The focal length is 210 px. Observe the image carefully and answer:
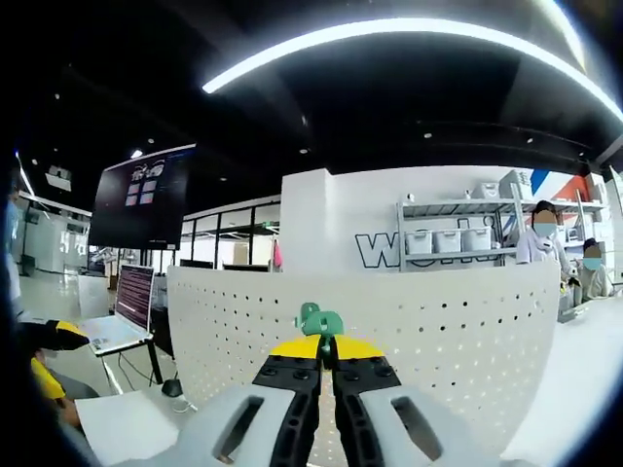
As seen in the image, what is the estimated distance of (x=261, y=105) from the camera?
1.919m

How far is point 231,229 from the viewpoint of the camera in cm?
423.5

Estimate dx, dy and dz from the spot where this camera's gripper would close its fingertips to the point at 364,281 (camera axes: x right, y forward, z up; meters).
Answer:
(0.035, 0.094, 0.009)

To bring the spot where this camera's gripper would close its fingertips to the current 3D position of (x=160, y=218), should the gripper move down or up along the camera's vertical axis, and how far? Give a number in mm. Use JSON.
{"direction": "up", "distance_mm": 121}

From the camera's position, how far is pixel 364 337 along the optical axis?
8.35 inches

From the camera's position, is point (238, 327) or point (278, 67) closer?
point (238, 327)

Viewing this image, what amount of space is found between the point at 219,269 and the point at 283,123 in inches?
96.35

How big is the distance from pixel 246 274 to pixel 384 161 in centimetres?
288.7

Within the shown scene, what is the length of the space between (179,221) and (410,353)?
0.624 m

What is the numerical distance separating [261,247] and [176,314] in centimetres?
364.2

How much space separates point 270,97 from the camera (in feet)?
5.981

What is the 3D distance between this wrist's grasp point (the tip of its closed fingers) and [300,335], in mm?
135

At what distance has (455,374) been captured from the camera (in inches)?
6.55

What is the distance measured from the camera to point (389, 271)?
252.2 centimetres

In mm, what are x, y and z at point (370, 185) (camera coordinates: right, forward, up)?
(679, 2804, 771)

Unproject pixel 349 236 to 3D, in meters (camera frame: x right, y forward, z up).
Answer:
(0.375, 2.801, 0.038)

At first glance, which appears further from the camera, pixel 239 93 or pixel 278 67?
pixel 239 93

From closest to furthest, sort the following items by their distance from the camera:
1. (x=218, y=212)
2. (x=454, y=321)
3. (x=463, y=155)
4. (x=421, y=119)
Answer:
(x=454, y=321), (x=421, y=119), (x=463, y=155), (x=218, y=212)

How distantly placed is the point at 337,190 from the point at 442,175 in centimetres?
155.8

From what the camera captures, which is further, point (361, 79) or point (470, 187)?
point (470, 187)

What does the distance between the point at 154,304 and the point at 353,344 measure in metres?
3.240

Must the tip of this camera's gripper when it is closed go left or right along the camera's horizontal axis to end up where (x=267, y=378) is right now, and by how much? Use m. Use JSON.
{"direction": "left", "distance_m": 0.031}

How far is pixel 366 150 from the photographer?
8.751 feet

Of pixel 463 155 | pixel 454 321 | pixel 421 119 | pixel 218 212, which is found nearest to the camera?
pixel 454 321

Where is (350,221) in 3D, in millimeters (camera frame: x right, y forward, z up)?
(394, 2832, 254)

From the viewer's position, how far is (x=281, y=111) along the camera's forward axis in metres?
2.041

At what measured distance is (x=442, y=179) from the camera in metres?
2.415
